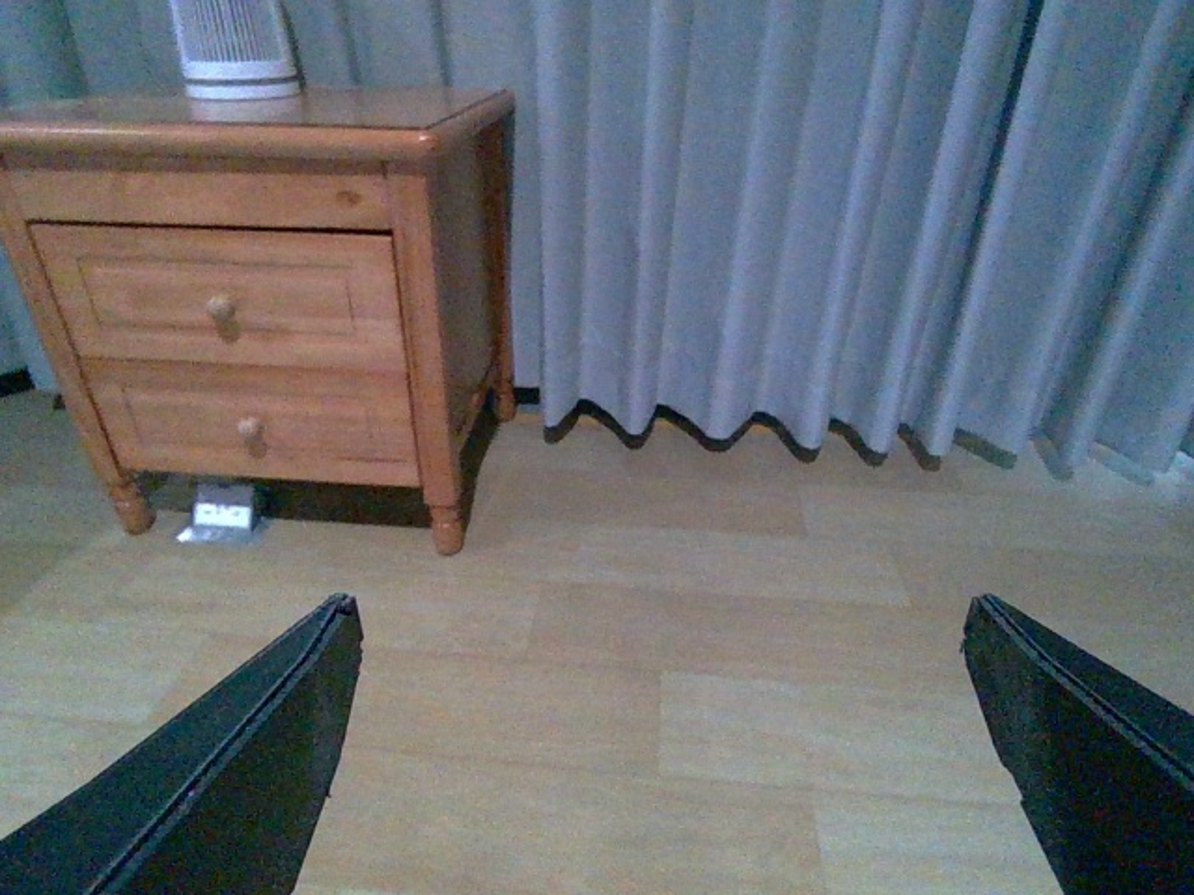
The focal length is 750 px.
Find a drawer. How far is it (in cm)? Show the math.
Position in the image: (221, 297)
Endpoints: (54, 291), (397, 303)
Apparent size = √((397 − 54)² + (303 − 291)²) = 343 px
Actual size ≈ 36.8 cm
Distance from the camera = focal length × actual size ÷ apparent size = 750 × 36.8 ÷ 343 = 80.5 cm
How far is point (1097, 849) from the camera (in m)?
0.078
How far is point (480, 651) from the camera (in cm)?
82.2
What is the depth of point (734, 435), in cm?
122.2
